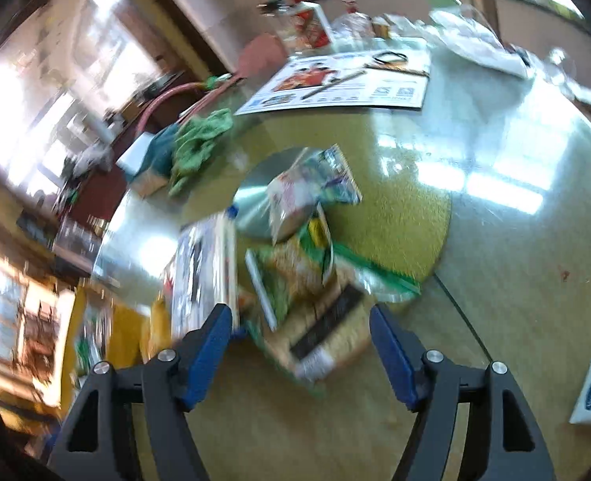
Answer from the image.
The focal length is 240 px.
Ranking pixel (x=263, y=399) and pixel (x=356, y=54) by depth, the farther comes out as pixel (x=356, y=54).
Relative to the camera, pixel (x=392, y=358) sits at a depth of 79 mm.
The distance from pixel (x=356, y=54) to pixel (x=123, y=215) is 586 mm.
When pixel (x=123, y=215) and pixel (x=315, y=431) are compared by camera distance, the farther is pixel (x=123, y=215).
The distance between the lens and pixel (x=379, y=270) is 149 mm.
